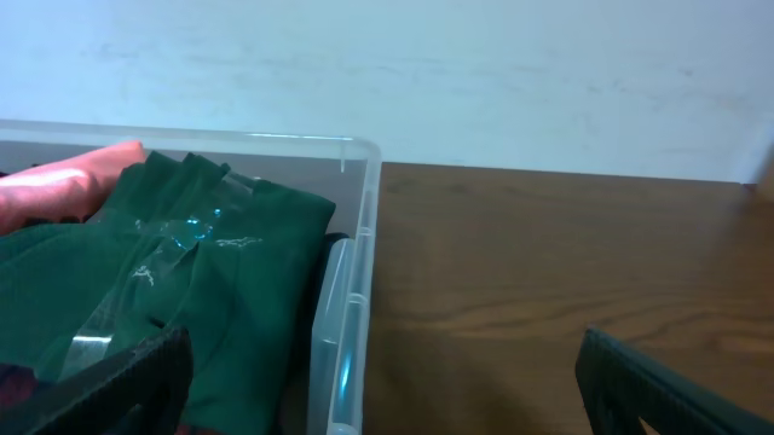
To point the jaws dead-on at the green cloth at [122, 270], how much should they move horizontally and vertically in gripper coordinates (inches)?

4.5 to the left and 0.8 down

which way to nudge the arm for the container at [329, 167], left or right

left

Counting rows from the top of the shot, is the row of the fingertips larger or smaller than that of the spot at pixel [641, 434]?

smaller

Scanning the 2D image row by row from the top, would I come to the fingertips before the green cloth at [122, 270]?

no

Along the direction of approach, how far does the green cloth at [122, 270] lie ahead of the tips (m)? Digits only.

0.073

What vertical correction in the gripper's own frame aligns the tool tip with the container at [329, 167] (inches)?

1.1 down

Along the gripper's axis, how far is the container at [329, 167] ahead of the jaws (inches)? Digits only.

9.6

